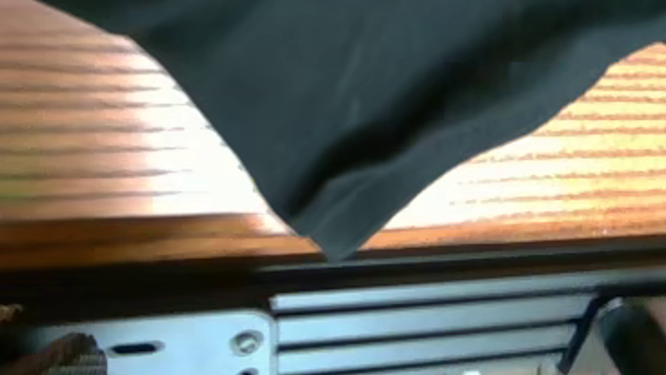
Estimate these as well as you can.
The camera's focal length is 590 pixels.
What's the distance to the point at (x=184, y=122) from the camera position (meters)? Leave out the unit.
0.181
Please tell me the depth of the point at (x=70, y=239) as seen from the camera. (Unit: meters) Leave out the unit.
0.205
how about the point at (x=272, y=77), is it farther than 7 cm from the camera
Yes.
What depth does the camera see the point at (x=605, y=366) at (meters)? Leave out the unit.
0.254
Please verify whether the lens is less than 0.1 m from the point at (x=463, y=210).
No.
